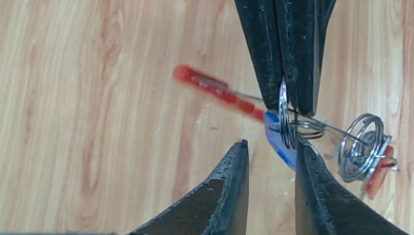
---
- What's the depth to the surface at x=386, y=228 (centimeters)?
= 8.0
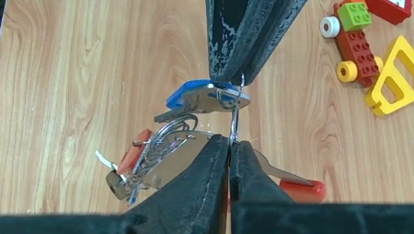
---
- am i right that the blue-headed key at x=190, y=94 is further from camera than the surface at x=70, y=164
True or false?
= False.
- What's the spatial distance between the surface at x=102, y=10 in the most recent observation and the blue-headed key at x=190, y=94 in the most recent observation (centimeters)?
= 31.7
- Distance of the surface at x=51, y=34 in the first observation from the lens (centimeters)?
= 51.6
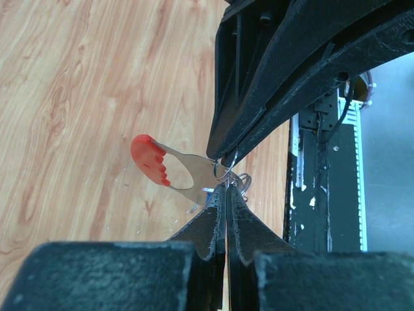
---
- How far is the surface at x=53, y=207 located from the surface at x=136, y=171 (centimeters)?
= 12.0
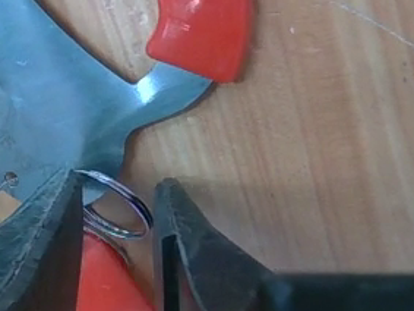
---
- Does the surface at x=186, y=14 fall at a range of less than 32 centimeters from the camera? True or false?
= True.
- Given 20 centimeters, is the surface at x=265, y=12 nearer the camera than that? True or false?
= True.
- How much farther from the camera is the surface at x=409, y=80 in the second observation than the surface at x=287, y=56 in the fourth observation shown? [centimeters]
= 41.2
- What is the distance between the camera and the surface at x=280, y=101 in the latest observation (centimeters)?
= 13.6
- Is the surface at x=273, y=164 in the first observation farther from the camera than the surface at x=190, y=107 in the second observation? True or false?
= True.
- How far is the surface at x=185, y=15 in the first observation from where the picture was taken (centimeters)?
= 47.2
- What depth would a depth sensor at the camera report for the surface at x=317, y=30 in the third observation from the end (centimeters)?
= 51.7
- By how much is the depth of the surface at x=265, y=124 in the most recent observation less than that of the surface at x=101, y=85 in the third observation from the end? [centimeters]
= 26.9
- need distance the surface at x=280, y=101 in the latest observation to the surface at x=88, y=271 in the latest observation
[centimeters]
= 6.7
